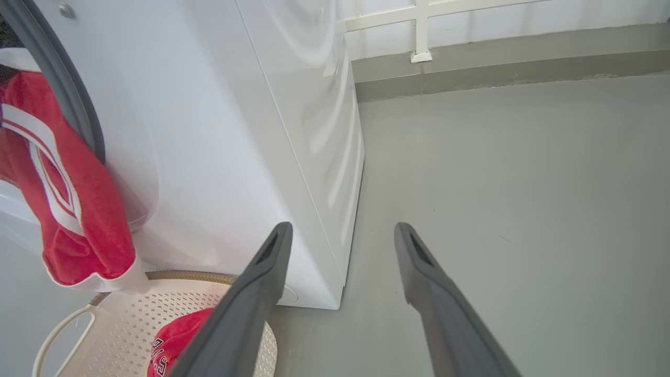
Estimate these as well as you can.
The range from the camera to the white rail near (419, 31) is 85.3 cm.
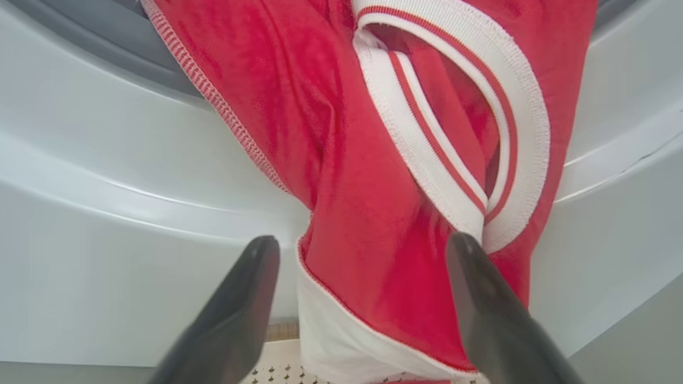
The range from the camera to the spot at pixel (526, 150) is 18.4 cm.
